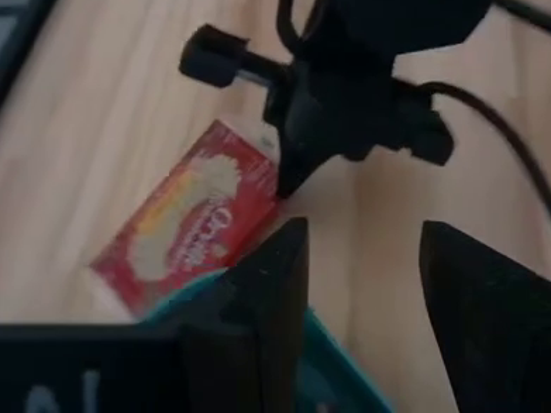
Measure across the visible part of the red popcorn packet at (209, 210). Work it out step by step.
Real size ≈ 15.7 cm
Edge pixels: (127, 306), (263, 149)
Apparent size = √((263 - 127)² + (306 - 149)²) = 208 px
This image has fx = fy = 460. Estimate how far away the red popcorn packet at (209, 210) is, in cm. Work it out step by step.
Depth = focal length × real size / apparent size = 460 × 15.7 / 208 = 34.7 cm
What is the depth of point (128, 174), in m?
0.406
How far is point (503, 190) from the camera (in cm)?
35.1
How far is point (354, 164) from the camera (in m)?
0.380
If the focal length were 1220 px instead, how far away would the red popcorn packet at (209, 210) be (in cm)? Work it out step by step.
Depth = focal length × real size / apparent size = 1220 × 15.7 / 208 = 92.1 cm
